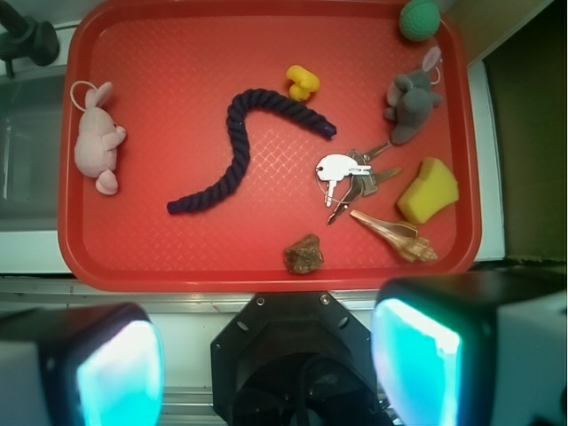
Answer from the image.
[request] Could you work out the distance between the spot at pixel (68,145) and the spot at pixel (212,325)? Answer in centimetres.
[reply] 22.0 centimetres
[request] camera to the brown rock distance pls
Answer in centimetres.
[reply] 26.8 centimetres
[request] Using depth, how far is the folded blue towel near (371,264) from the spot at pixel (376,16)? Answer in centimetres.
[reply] No folded blue towel in view, so I can't say.
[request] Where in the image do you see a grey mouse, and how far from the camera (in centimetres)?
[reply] (410,102), 25.1 centimetres
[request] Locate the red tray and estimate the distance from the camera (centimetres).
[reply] (177,256), 27.9 centimetres
